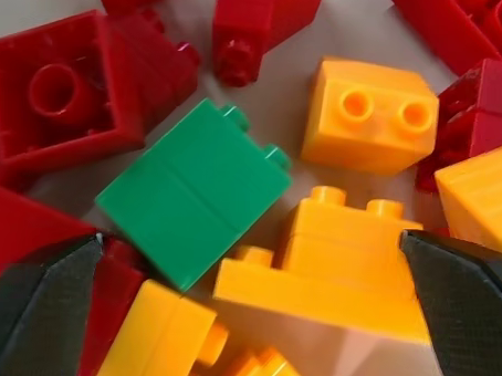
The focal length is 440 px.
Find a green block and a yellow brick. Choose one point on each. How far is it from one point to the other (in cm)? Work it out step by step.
Green block: pixel (187, 199), depth ≈ 10.5 cm
Yellow brick: pixel (374, 113), depth ≈ 10.8 cm
Difference across the image ≈ 5.1 cm
Depth difference = 10.8 − 10.5 = 0.3 cm
Distance = √(difference across the image² + depth difference²) = √(5.1² + 0.3²) = 5.1 cm
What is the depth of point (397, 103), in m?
0.11
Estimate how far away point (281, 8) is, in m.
0.12
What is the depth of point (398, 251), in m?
0.10
